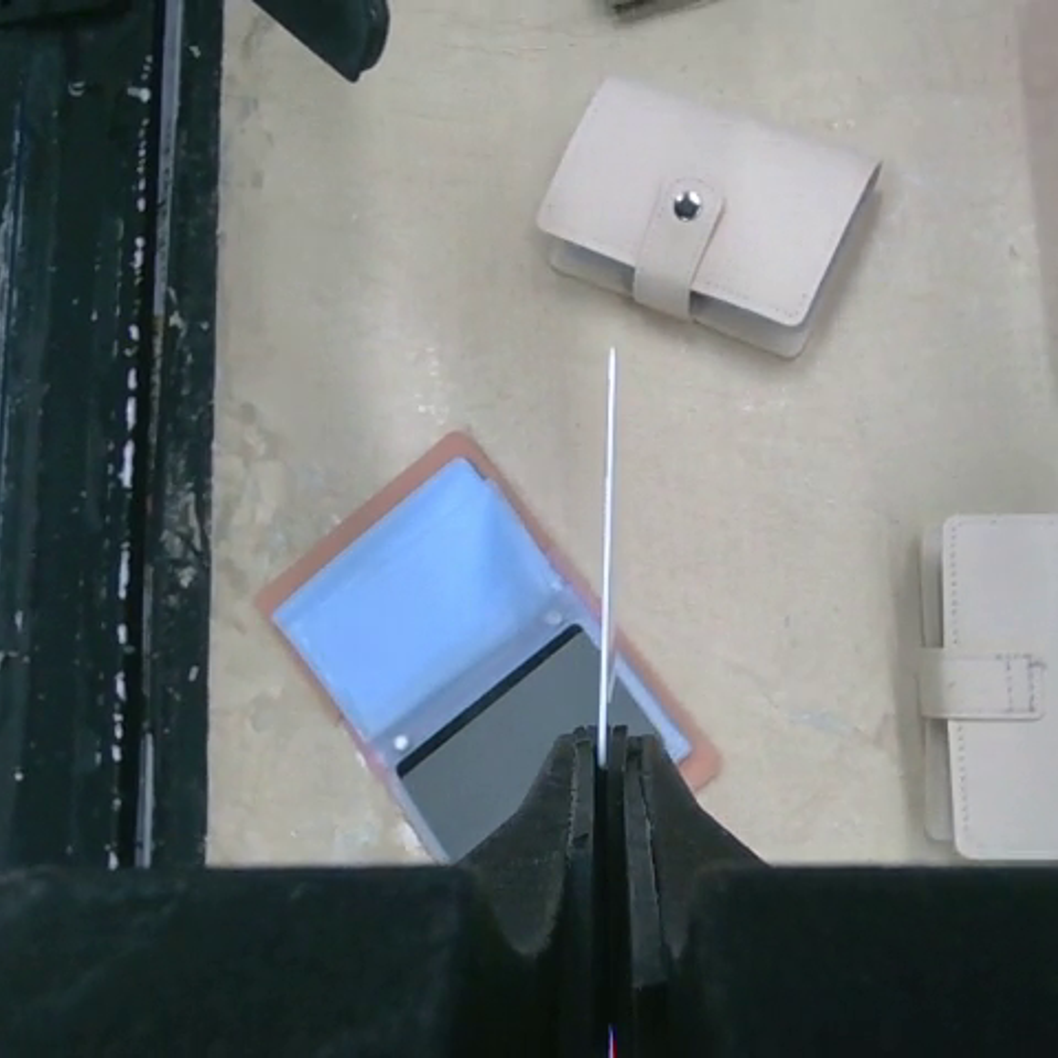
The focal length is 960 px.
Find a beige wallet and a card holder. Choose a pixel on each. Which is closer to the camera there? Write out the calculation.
Beige wallet: pixel (702, 208), depth ≈ 33.0 cm
Card holder: pixel (1045, 693), depth ≈ 28.9 cm
Depths: 28.9 < 33.0
Closer to the camera: card holder
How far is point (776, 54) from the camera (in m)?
0.369
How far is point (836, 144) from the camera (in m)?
0.335
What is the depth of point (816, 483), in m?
0.342
